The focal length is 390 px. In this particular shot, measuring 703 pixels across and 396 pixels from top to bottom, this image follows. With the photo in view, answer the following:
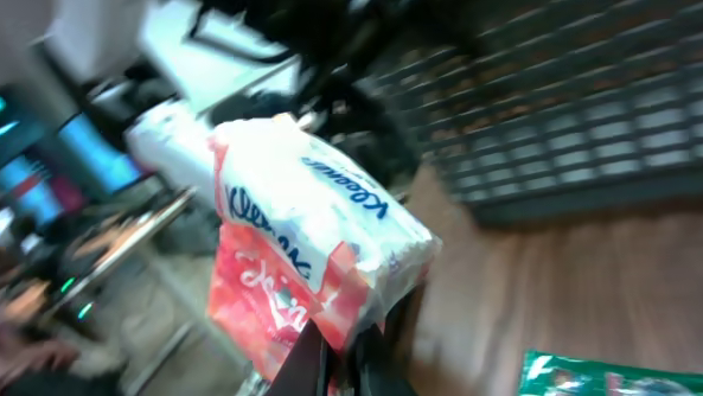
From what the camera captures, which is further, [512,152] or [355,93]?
[512,152]

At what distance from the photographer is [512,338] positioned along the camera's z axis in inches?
13.43

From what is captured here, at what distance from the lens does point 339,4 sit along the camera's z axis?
0.772 ft

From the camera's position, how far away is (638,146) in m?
0.360

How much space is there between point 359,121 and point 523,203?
0.796 ft

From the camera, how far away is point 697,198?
1.201 ft

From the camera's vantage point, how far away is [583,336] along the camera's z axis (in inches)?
12.23

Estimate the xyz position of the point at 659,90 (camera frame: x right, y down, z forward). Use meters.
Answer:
(0.258, -0.090, 0.323)

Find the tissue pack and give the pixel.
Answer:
(306, 235)

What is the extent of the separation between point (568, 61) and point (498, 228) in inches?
8.33

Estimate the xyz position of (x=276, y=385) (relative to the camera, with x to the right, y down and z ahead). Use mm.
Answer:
(-12, 30, 62)

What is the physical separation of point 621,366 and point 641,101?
0.220 m

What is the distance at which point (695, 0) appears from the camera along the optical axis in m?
0.280

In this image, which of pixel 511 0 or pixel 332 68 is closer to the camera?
pixel 332 68

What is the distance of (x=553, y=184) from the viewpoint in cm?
41.7

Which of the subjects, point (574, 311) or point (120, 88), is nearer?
point (574, 311)

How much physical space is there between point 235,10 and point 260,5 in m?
0.016

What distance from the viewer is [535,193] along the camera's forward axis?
1.419ft
